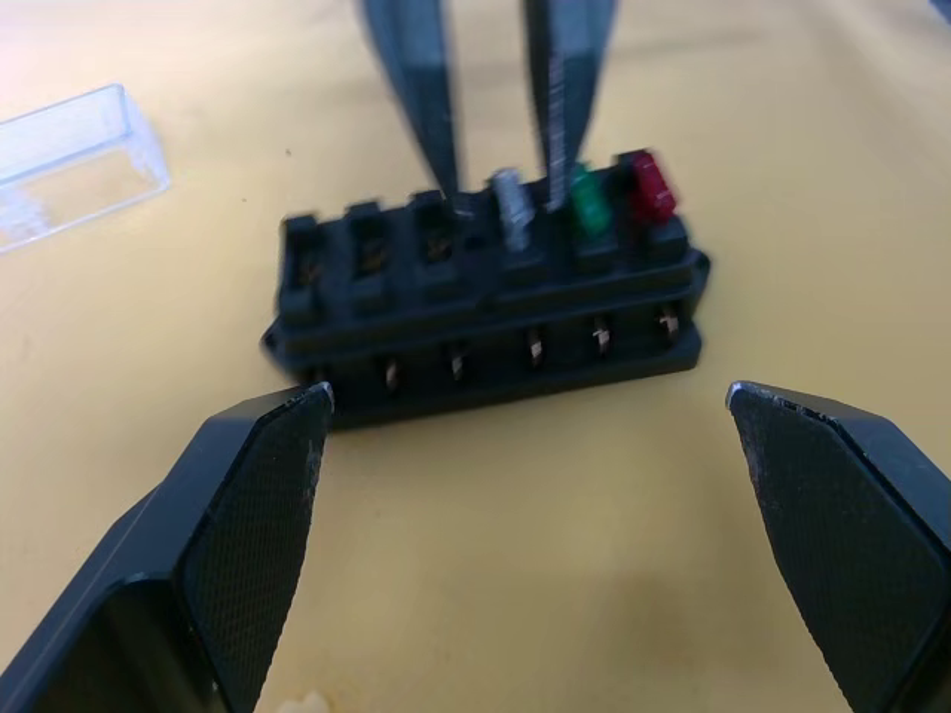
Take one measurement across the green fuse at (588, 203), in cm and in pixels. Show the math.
True size ≈ 1.5 cm
Opposite edges: (574, 170), (602, 235)
Apparent size = sqrt((602 - 574)^2 + (235 - 170)^2) = 71 px
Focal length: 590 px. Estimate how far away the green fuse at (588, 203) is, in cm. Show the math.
Depth = focal length * true size / apparent size = 590 * 1.5 / 71 = 12.5 cm
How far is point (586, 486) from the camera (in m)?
0.119
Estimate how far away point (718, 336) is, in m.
0.136
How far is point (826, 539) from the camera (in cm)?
7.3
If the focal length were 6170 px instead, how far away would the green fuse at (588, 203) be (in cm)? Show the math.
Depth = focal length * true size / apparent size = 6170 * 1.5 / 71 = 130.4 cm
